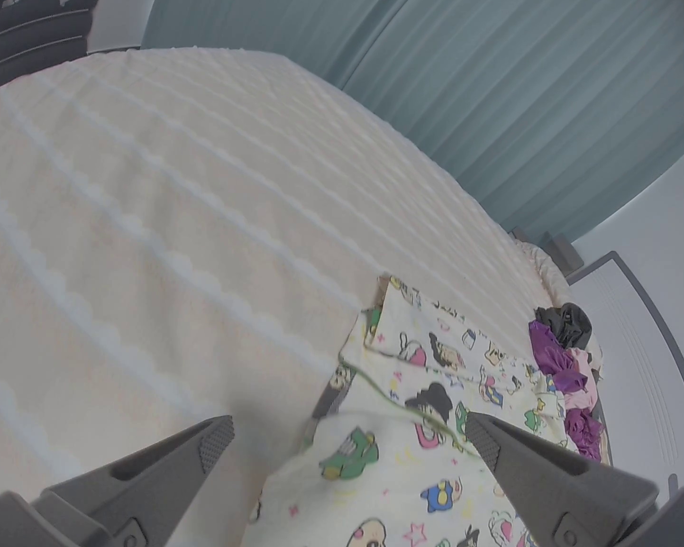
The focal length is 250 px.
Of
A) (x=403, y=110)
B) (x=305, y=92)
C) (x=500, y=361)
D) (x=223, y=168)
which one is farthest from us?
(x=403, y=110)

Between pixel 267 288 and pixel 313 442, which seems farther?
pixel 267 288

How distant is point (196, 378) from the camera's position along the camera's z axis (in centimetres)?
13.4

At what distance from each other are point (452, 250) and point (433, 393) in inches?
13.86

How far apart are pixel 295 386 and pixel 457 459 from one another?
0.18m

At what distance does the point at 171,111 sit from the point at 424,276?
44.4 centimetres

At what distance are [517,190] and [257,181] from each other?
1.52 m

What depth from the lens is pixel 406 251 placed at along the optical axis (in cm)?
37.2

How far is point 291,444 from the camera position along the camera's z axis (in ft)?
0.45

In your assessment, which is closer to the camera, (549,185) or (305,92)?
(305,92)

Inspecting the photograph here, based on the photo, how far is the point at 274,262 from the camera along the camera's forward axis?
0.734ft

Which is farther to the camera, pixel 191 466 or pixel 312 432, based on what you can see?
pixel 312 432

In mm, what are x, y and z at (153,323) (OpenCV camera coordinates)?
(-125, 31, 138)

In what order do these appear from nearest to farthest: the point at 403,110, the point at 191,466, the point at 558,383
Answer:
the point at 191,466, the point at 558,383, the point at 403,110

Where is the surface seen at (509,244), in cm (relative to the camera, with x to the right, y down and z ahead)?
(72.8, -14.1, 94.8)

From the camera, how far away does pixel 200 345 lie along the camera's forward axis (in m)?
0.15

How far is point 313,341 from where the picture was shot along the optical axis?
196 millimetres

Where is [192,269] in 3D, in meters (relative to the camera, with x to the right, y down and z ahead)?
(-0.116, -0.005, 0.176)

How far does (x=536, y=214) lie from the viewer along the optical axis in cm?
133.0

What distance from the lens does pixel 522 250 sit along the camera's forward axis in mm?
1097

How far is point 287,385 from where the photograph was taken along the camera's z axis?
16.4 cm

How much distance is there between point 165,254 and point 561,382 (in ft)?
2.30

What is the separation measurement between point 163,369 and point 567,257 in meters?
1.98
